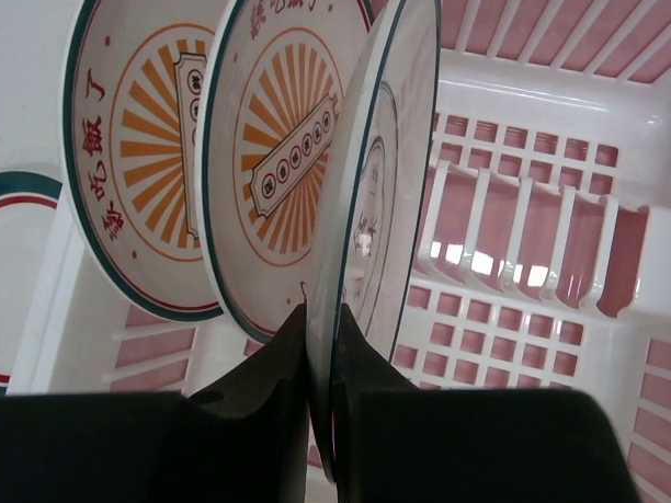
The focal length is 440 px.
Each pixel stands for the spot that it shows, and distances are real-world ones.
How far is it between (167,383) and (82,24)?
195mm

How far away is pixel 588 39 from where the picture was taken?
240 mm

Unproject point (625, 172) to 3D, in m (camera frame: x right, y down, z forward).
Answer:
(0.190, -0.052, 0.279)

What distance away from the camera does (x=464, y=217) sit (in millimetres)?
284

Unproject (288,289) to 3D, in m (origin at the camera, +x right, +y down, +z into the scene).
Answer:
(-0.024, 0.020, 0.221)

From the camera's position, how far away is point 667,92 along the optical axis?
26.0 centimetres

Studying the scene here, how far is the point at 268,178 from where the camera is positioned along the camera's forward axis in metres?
0.190

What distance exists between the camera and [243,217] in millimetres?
178

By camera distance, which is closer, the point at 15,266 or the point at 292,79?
the point at 292,79

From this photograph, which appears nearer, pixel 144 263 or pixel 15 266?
pixel 144 263

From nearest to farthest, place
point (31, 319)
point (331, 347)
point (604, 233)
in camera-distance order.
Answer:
1. point (331, 347)
2. point (31, 319)
3. point (604, 233)

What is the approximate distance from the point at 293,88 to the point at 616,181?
0.727 feet

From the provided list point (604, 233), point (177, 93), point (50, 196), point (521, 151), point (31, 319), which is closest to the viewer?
point (31, 319)

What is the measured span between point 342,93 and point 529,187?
117mm

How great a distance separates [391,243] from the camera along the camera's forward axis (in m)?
0.205

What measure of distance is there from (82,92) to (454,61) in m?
0.227

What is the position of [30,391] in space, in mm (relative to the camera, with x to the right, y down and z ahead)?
(-120, 55, 168)

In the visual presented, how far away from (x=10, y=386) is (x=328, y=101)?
19.1cm

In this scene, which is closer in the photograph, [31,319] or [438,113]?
[31,319]

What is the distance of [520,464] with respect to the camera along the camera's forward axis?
3.0cm

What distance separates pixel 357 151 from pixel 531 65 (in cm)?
22.9

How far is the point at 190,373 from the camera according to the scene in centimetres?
28.1

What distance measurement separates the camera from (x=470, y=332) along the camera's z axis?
279mm
